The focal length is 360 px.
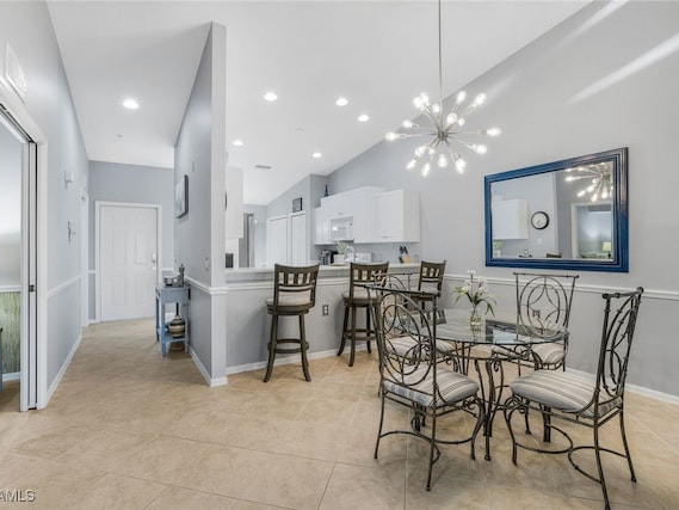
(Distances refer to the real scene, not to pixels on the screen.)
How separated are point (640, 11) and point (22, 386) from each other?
18.5 ft

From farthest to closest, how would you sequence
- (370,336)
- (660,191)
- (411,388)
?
(370,336) → (660,191) → (411,388)

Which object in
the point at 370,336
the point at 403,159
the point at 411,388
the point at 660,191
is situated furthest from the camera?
the point at 403,159

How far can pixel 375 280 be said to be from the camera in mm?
3547

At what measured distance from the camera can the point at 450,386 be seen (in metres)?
1.93

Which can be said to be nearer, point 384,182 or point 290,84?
point 290,84

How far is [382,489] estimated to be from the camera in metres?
1.79

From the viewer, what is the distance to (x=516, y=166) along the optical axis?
397cm

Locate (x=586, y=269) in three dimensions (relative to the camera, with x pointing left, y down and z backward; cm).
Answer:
(-227, 13, -337)

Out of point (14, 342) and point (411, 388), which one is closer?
point (411, 388)

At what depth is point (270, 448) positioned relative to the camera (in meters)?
2.16

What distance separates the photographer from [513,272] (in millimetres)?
3922

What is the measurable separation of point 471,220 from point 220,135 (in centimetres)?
304

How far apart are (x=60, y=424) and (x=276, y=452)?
1.56 m

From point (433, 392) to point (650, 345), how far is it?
2367 millimetres

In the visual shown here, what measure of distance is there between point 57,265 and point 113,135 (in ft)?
8.73

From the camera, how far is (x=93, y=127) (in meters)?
4.80

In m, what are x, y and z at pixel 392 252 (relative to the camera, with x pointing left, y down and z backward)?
(-0.84, -0.04, -5.78)

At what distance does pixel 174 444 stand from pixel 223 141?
7.71 feet

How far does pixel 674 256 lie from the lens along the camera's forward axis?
2.84 meters

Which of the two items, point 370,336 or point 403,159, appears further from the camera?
point 403,159

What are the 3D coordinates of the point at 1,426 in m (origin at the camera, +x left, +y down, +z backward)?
(2.27, 1.16, -2.40)

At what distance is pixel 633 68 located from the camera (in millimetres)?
3055
